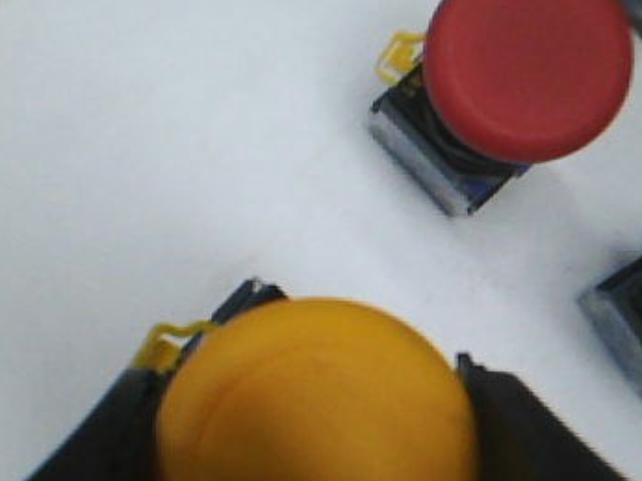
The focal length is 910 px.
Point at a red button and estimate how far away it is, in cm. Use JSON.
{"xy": [527, 51], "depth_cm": 16.6}
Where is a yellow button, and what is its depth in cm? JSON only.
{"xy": [318, 431], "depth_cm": 10.4}
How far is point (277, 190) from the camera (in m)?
0.238
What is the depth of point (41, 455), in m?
0.228
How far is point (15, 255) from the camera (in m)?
0.232
